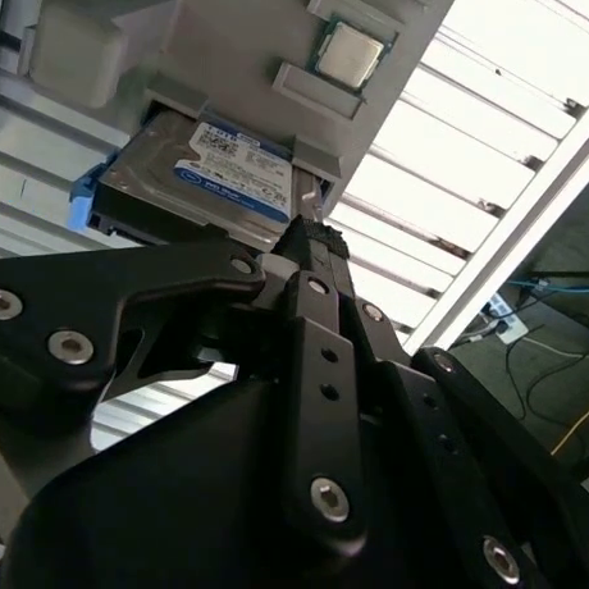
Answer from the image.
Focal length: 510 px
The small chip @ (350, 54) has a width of 0.034 m.
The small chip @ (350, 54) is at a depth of 0.297 m.
